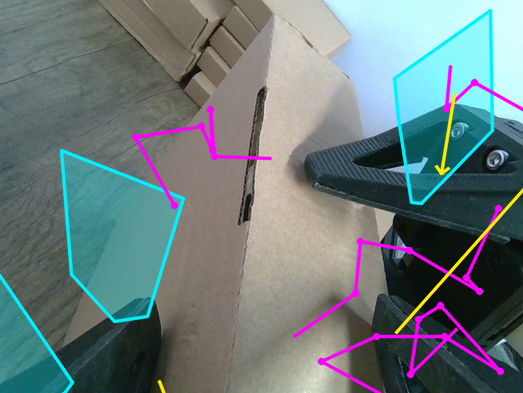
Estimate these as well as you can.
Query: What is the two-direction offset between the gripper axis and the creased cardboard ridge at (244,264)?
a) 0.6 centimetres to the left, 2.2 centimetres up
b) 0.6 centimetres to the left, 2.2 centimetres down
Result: a) 0.6 centimetres to the left, 2.2 centimetres up
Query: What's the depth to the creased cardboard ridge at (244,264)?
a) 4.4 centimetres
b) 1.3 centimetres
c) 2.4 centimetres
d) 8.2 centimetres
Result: d) 8.2 centimetres
